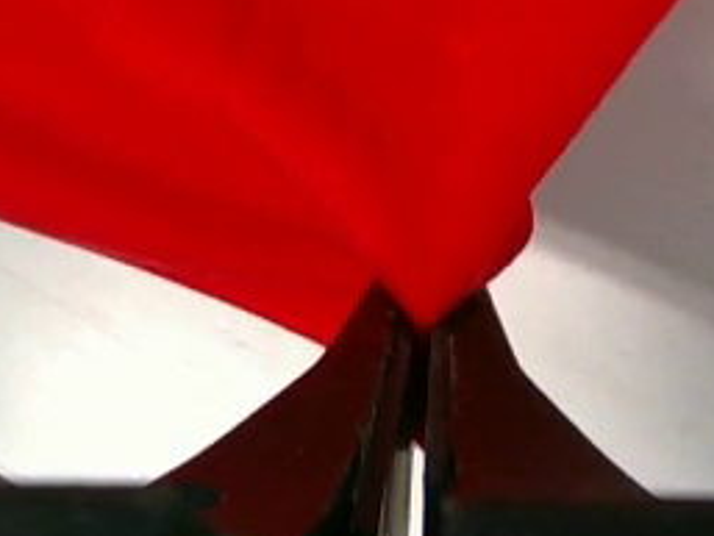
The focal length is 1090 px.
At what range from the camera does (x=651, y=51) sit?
219mm

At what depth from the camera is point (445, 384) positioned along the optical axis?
0.332ft

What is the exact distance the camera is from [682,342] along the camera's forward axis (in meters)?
0.240

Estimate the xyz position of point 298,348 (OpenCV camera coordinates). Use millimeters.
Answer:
(-16, 22, 313)

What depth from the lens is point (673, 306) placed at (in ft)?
0.780

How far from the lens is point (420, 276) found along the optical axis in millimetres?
138

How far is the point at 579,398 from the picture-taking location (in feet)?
0.861

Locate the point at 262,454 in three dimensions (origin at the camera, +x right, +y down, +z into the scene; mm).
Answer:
(-7, 14, 86)

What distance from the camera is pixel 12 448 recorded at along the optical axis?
0.422 metres

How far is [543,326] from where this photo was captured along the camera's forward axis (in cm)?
26.0

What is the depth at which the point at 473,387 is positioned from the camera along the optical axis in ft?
0.327

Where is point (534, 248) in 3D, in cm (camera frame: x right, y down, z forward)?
(4.2, -0.5, 25.4)

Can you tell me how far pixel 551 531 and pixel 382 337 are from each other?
0.081m
